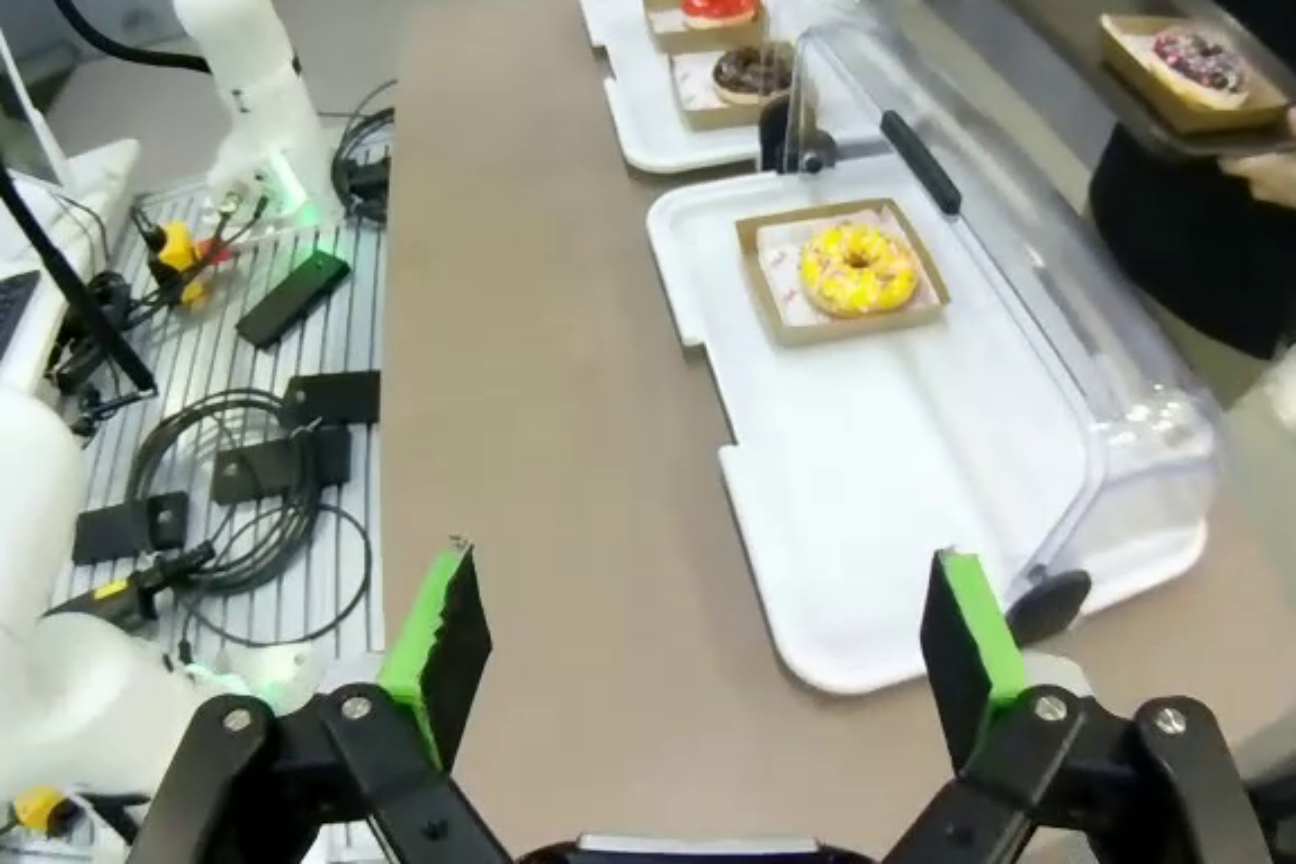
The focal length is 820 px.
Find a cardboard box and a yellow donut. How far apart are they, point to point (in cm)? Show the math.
Cardboard box: pixel (925, 307), depth ≈ 60.9 cm
Yellow donut: pixel (856, 268), depth ≈ 63.8 cm
Gap across the image ≈ 5.8 cm
Depth gap = 63.8 - 60.9 = 2.9 cm
Total distance = √(gap across the image² + depth gap²) = √(5.8² + 2.9²) = 6.5 cm
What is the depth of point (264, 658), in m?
0.611
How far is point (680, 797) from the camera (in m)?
0.407
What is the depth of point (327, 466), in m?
0.741
